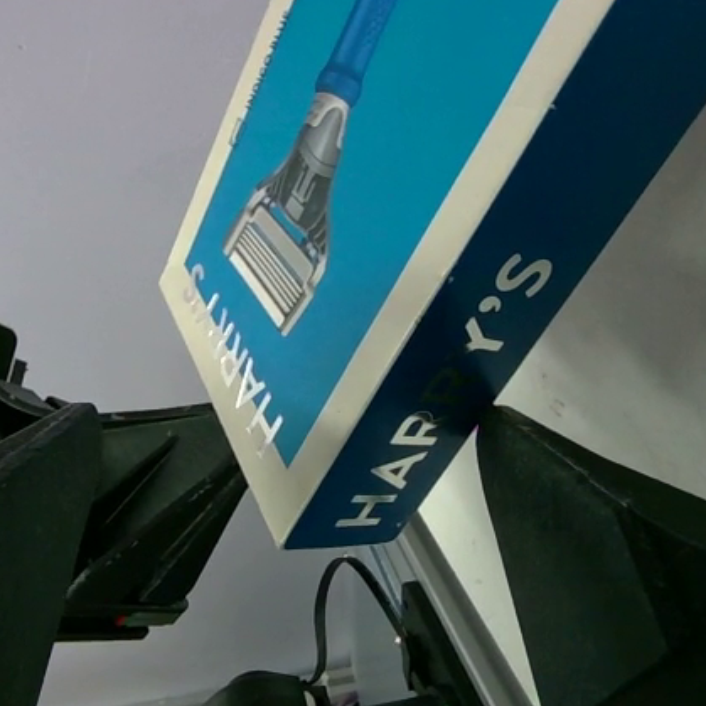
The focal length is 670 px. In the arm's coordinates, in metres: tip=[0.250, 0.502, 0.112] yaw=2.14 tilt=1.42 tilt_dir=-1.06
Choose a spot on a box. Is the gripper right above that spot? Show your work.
Box: at (464, 96)
Where the gripper would land: (702, 357)
Offset right in the picture ≈ -0.012 m
Offset up in the picture ≈ 0.067 m
Picture right, in the arm's axes = (cos(yaw), sin(yaw)) = (cos(2.14), sin(2.14)) = (-0.539, 0.842)
Picture up, in the arm's axes = (-sin(yaw), cos(yaw)) = (-0.842, -0.539)
Move = offset right × picture right + offset up × picture up = -0.012 × (-0.539, 0.842) + 0.067 × (-0.842, -0.539) = (-0.050, -0.046) m
Goal = tip + move = (0.250, 0.502) + (-0.050, -0.046) = (0.200, 0.456) m
Distance to move = √((-0.050)² + (-0.046)²) = 0.068 m
Lined up (within 0.02 m)? 0.068 ≥ 0.02, so no
